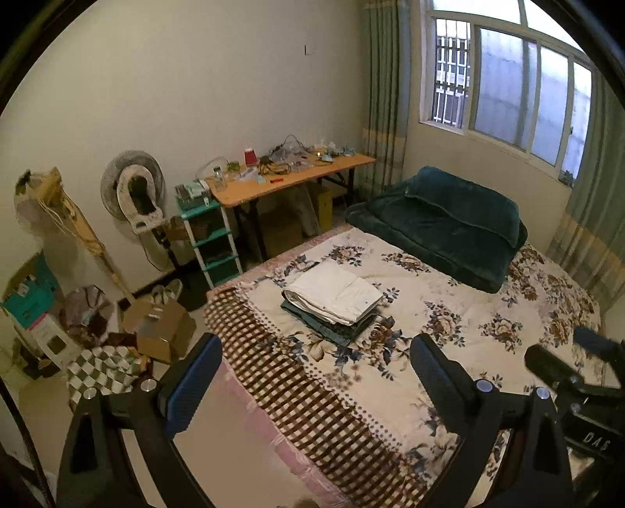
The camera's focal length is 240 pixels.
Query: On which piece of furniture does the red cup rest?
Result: On the wooden-topped desk.
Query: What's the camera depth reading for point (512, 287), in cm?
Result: 92.3
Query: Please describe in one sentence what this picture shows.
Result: The picture shows a bedroom with a bed by a window, a cluttered desk, and various items along the wall, with black robotic grippers in the foreground.
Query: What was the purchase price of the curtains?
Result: The price of the curtains cannot be determined from the photo.
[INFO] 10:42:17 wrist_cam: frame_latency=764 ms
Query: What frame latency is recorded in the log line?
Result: 764 ms
